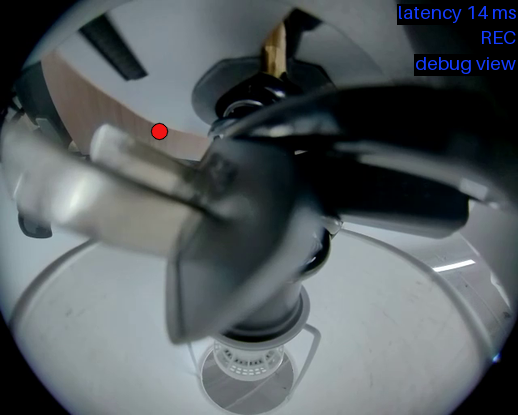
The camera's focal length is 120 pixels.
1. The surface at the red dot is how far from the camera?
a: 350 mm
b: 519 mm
a
